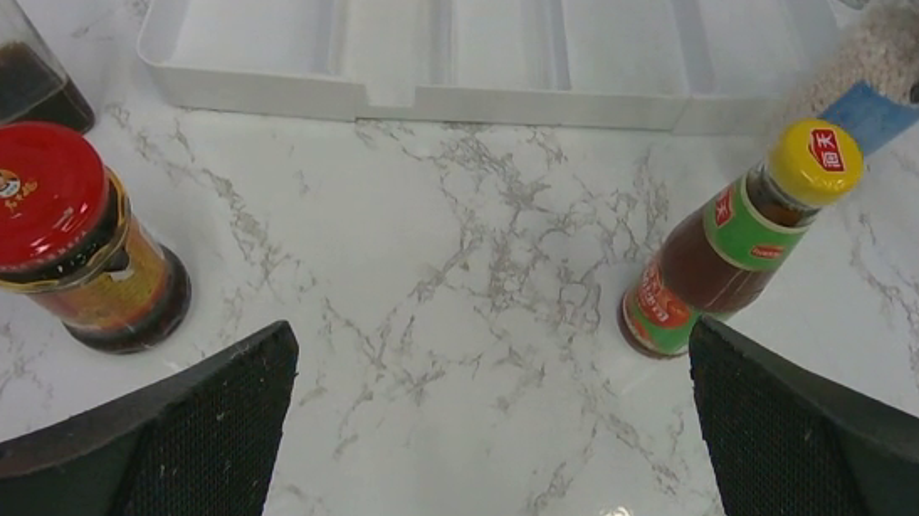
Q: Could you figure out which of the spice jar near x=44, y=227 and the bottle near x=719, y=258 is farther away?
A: bottle
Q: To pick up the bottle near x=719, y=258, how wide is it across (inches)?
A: 1.7
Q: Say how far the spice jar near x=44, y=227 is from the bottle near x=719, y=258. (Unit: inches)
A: 11.0
